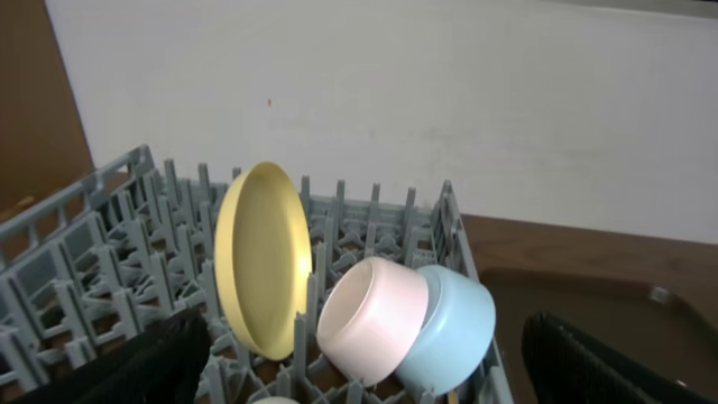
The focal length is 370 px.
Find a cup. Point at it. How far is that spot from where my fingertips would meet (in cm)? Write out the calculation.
Where the fingertips would meet: at (356, 331), depth ≈ 9.5 cm
Cup: at (375, 308), depth ≈ 29.3 cm
Ahead = object depth - fingertip depth = 29.3 - 9.5 = 19.8 cm
Right of the fingertips ≈ 1.3 cm
Down from the fingertips ≈ 5.1 cm
Total distance = sqrt(ahead^2 + right^2 + down^2) = sqrt(19.8^2 + 1.3^2 + 5.1^2) = 20.5 cm
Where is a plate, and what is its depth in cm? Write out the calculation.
Location: (263, 248)
Opposite edges: (263, 163), (263, 355)
Span in pixels = 355 - 163 = 192 px
Real span ≈ 17.0 cm
Depth = focal length * real span / span in pixels = 370 * 17.0 / 192 = 32.8 cm
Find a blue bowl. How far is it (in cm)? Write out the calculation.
Location: (447, 352)
Opposite edges: (421, 328), (489, 343)
Span in pixels = sqrt((489 - 421)^2 + (343 - 328)^2) = 70 px
Real span ≈ 5.5 cm
Depth = focal length * real span / span in pixels = 370 * 5.5 / 70 = 29.1 cm
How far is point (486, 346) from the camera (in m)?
0.288
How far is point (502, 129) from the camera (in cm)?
59.6
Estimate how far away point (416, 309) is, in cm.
29.6
